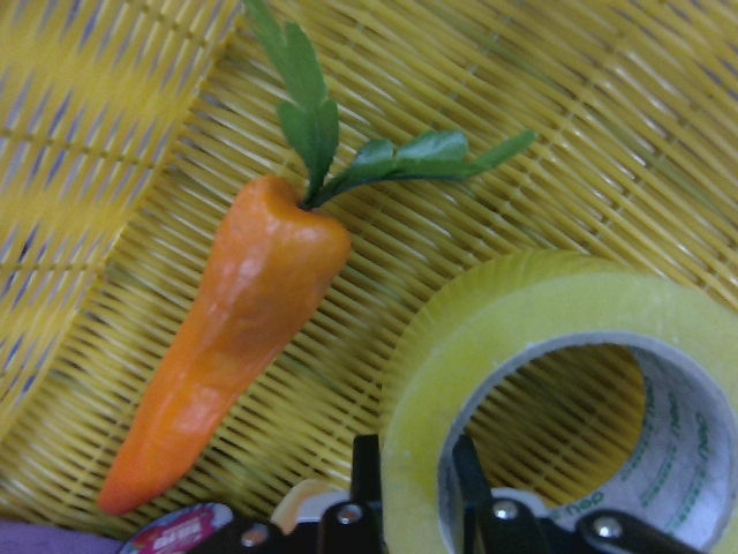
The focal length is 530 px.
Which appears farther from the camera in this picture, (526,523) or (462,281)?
(462,281)

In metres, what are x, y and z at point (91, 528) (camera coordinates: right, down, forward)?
(-0.111, 0.099, 0.206)

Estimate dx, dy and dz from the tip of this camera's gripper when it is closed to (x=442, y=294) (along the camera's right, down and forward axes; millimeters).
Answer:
(11, -53, 19)

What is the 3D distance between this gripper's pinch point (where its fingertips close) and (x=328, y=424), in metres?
0.048

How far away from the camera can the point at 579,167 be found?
0.583ft

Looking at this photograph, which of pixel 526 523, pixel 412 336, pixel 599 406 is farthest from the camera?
pixel 599 406

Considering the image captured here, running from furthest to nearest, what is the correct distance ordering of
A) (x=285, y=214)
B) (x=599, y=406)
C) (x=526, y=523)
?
(x=599, y=406), (x=285, y=214), (x=526, y=523)

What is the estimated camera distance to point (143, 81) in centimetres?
15.5

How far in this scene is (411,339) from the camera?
0.559 ft

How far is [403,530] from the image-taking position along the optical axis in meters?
0.141

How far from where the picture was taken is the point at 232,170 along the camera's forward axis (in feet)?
0.592

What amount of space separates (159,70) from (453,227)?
0.104 m

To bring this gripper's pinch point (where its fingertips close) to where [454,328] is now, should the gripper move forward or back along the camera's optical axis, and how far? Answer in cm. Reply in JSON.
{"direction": "back", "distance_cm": 2.2}

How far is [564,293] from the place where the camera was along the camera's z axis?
0.131 metres

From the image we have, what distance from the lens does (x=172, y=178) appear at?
0.595 feet

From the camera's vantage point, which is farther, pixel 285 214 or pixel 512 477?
pixel 512 477

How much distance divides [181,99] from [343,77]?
0.053m

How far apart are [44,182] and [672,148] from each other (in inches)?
7.61

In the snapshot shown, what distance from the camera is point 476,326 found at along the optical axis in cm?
13.4

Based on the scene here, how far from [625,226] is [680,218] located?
0.019m

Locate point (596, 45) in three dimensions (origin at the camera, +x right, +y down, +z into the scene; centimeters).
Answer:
(7.0, -7.3, 17.0)

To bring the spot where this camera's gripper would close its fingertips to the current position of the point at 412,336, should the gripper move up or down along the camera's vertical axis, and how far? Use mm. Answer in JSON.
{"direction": "up", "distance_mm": 40}

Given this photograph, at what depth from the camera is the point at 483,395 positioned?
0.136 m

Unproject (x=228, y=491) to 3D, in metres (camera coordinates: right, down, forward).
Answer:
(-0.057, 0.084, 0.205)

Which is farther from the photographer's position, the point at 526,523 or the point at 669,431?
the point at 669,431

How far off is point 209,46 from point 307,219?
0.067m

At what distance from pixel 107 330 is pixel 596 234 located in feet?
0.576
